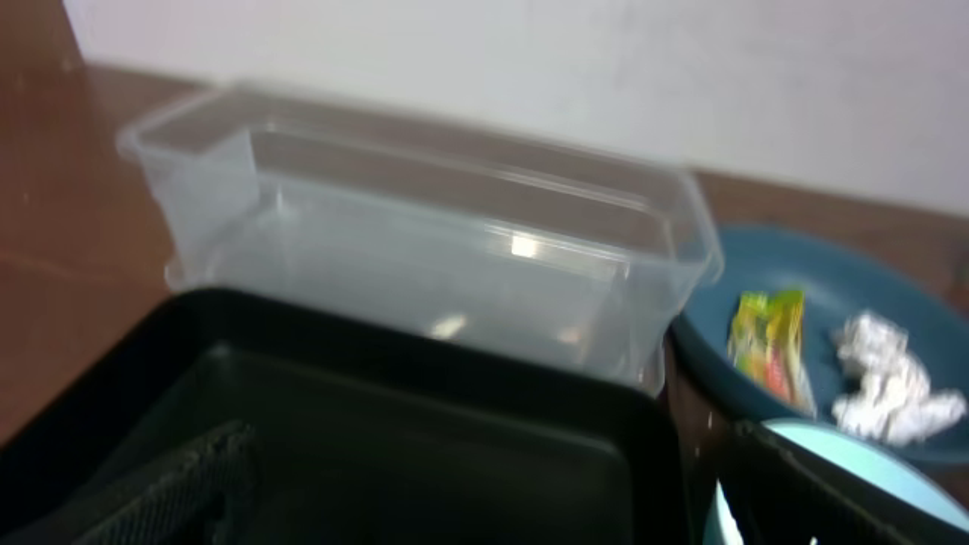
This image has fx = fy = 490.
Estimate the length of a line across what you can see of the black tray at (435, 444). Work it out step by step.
Real span ≈ 27.6 cm
Edges: (41, 416), (667, 418)
Apparent span = √((667 - 41)² + (418 - 416)²) = 626 px
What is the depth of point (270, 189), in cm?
25.4
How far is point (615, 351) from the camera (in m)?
0.28
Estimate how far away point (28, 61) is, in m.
0.55
